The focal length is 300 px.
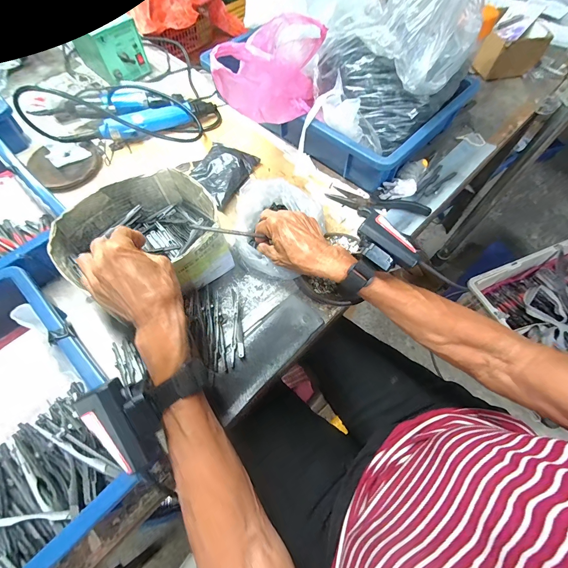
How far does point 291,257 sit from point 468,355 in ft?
0.690

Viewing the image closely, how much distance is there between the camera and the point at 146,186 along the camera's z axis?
398 mm

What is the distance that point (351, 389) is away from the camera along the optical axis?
0.467 meters

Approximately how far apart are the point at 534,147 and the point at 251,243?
2.434 feet

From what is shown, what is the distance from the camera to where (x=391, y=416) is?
1.400ft

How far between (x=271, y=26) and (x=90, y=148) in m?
0.365

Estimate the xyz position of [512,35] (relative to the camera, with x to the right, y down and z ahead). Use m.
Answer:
(0.490, -0.533, 0.644)

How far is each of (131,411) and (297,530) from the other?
287 mm

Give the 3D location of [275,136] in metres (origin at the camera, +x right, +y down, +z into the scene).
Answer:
(-0.016, -0.276, 0.557)

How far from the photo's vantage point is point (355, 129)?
18.06 inches

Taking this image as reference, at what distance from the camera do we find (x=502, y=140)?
1.864ft

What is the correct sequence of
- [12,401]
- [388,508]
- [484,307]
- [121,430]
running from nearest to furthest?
[121,430], [388,508], [12,401], [484,307]

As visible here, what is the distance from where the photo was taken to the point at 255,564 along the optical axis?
0.214 metres

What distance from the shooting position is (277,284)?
41.5cm

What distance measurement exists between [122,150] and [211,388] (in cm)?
46.5

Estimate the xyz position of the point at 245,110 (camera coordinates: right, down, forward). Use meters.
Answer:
(-0.053, -0.241, 0.415)

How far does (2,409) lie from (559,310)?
4.141 feet

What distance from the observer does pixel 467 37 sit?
0.395m

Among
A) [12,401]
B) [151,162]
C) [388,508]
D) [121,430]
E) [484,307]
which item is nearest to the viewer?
[121,430]

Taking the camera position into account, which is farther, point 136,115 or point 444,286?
point 444,286

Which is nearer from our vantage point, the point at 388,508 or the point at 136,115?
the point at 388,508

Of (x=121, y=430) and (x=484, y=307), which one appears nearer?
(x=121, y=430)

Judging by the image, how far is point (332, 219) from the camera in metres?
0.473
